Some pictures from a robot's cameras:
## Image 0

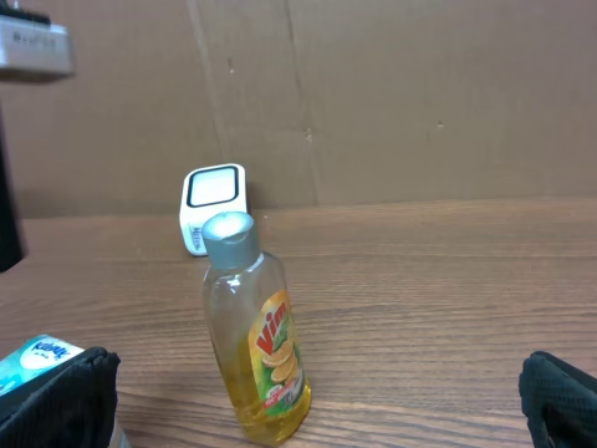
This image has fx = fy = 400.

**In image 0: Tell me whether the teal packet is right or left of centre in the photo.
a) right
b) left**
b)

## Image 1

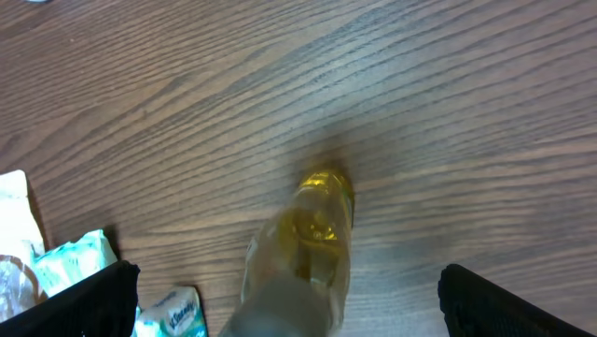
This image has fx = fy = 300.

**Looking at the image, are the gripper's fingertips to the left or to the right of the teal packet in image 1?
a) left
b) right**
b)

